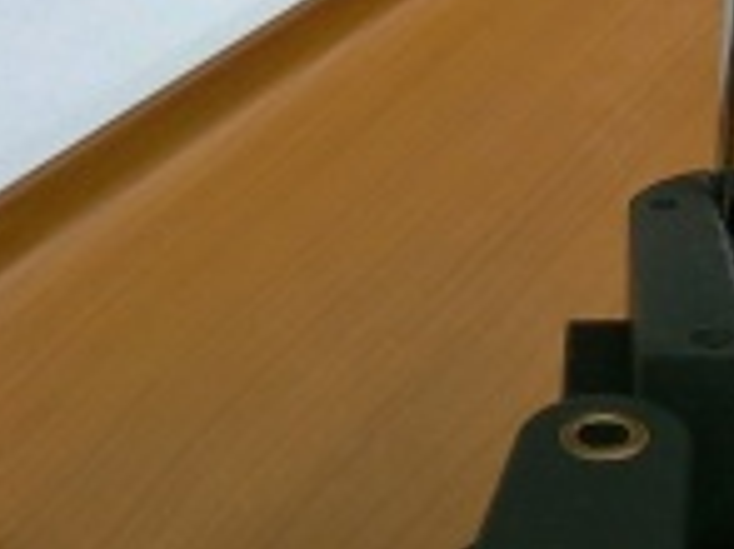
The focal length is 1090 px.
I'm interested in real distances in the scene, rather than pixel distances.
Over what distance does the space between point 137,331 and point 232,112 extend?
5.2 centimetres

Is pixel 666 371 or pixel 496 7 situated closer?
pixel 666 371

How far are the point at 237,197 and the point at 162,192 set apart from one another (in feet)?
0.047

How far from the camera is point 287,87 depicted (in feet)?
0.787

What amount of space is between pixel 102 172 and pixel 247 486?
0.071 meters

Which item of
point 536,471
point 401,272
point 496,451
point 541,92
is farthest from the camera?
point 541,92

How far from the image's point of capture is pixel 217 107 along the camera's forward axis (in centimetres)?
23.5

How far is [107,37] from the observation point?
25.5cm

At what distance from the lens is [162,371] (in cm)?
20.6

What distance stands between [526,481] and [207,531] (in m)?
0.129

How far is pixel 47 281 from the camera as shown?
218mm

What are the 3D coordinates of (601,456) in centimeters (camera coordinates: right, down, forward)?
(1.5, 1.2, 7.0)

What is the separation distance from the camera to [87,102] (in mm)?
245

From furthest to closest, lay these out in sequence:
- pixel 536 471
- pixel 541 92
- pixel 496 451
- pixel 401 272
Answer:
pixel 541 92 → pixel 401 272 → pixel 496 451 → pixel 536 471

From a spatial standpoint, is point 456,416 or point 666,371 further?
point 456,416

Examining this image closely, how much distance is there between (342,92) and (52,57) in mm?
63

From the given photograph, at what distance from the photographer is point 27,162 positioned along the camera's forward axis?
0.777 ft

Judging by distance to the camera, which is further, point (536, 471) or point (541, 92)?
point (541, 92)

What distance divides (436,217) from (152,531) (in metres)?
0.077

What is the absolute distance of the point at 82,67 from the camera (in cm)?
25.0

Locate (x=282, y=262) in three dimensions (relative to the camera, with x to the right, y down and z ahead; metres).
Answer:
(-0.015, -0.003, 0.217)

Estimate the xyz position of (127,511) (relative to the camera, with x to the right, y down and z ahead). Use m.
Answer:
(-0.037, 0.038, 0.193)

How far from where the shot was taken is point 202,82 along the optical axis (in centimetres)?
23.2
